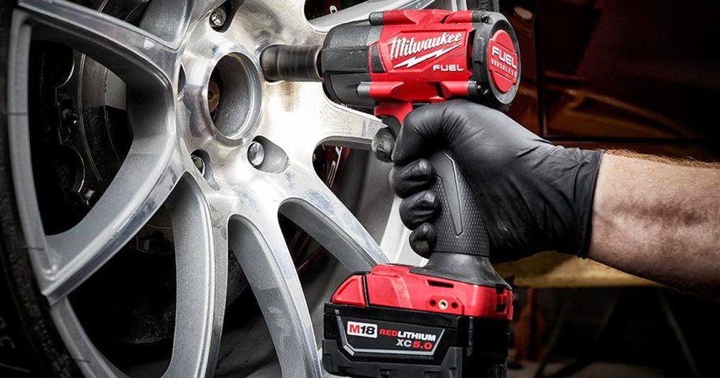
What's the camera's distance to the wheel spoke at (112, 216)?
Depth: 82.2 cm.
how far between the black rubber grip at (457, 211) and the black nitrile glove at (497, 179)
approx 3.7 cm
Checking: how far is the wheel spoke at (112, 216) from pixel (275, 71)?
About 22.6 cm.
